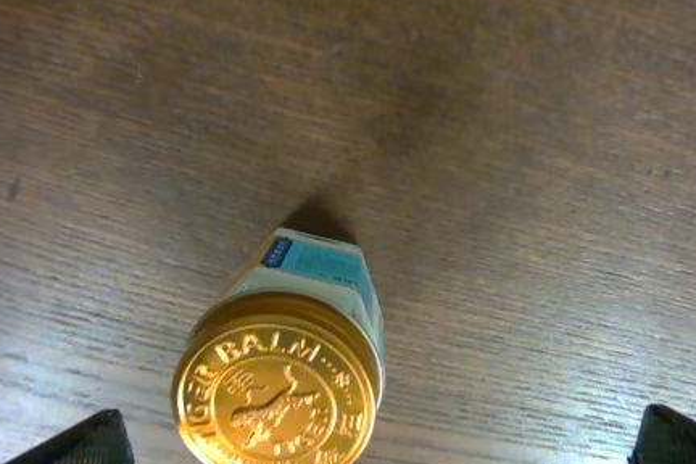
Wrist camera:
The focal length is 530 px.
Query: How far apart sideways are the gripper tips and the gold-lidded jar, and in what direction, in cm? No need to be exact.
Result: 2 left
